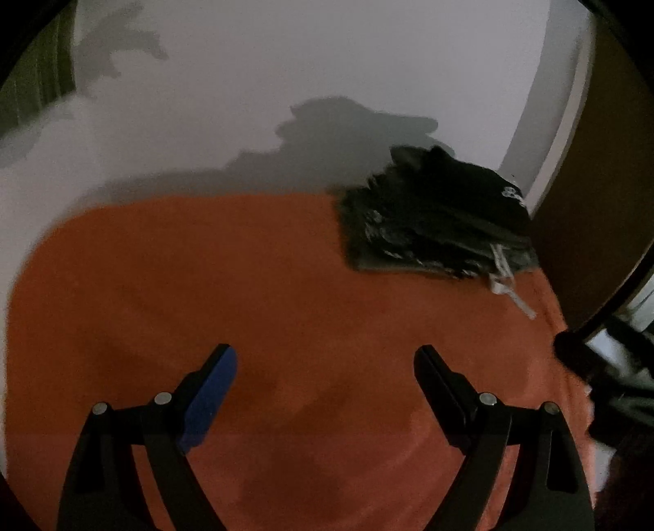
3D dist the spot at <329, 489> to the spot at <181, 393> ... 30 cm
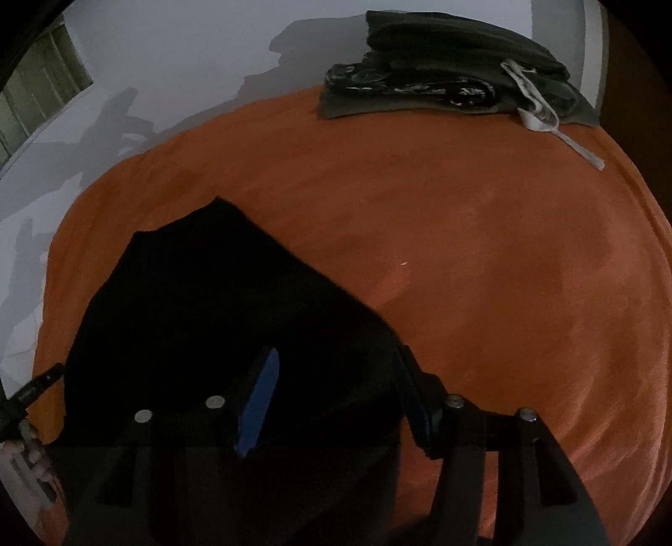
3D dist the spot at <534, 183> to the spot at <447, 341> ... 19 cm
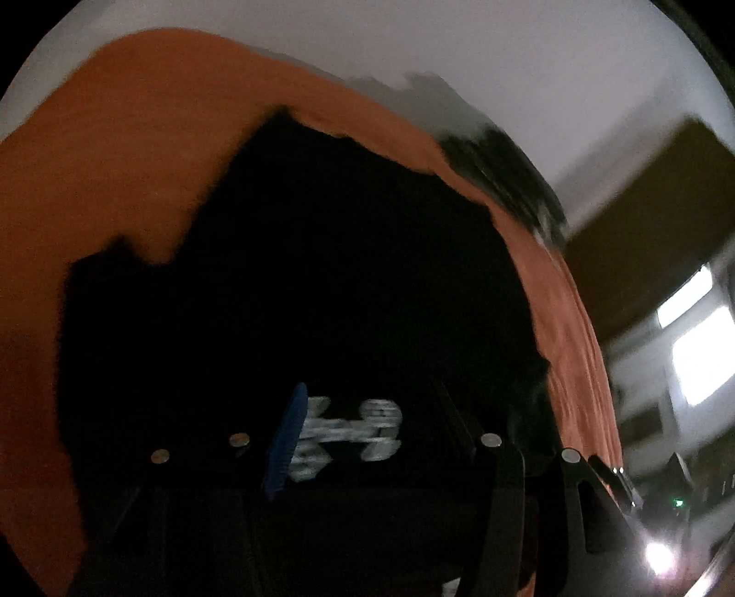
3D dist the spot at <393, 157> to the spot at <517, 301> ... 35 cm
